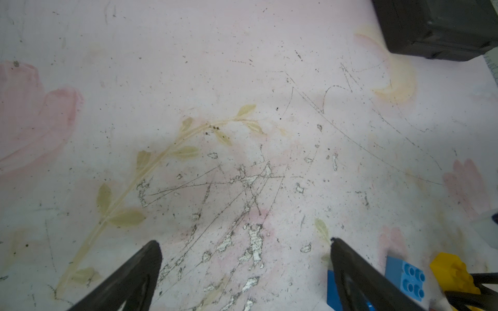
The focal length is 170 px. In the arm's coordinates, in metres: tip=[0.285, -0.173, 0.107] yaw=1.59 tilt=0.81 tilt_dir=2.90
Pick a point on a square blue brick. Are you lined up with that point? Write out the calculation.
Square blue brick: at (405, 275)
Where the gripper would land if lowered straight down: (222, 230)
Error right in the picture ≈ 0.214 m
Error up in the picture ≈ -0.051 m
Picture right, in the arm's axes = (cos(yaw), sin(yaw)) = (cos(1.59), sin(1.59)) = (-0.019, 1.000)
Picture up, in the arm's axes = (-sin(yaw), cos(yaw)) = (-1.000, -0.019)
Move = error right · picture right + error up · picture up = 0.214 · (-0.019, 1.000) + (-0.051) · (-1.000, -0.019) = (0.047, 0.215) m
Goal = tip + move = (0.285, -0.173) + (0.047, 0.215) = (0.332, 0.042) m
Length of the move = √(0.047² + 0.215²) = 0.220 m
Lined up (within 0.02 m)? 0.220 ≥ 0.02, so no
